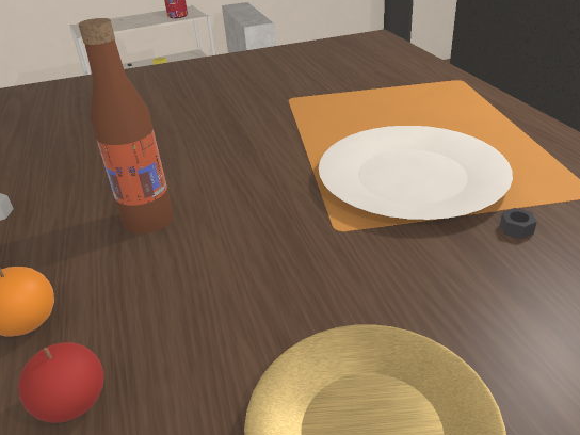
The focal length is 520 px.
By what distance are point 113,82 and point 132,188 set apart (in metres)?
0.115

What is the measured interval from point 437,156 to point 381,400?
1.341 feet

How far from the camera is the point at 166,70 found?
3.603ft

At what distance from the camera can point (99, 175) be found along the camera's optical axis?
739mm

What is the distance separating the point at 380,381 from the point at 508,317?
14.2 centimetres

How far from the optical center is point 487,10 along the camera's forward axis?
1.189 m

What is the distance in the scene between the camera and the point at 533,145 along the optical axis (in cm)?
72.7

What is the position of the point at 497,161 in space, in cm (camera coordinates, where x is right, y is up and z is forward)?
(26.9, 7.3, 66.6)

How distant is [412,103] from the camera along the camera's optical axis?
2.869ft

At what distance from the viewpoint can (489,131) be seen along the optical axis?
0.771m

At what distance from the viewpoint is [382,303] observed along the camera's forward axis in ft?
1.610

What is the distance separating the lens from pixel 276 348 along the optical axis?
454 millimetres

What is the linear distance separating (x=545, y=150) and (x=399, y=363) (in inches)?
17.64

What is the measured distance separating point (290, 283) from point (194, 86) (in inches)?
23.97

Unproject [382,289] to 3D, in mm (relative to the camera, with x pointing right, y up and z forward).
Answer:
(91, -71, 506)

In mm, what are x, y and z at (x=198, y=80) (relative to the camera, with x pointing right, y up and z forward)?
(-180, 271, 1037)

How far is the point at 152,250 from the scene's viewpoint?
586mm
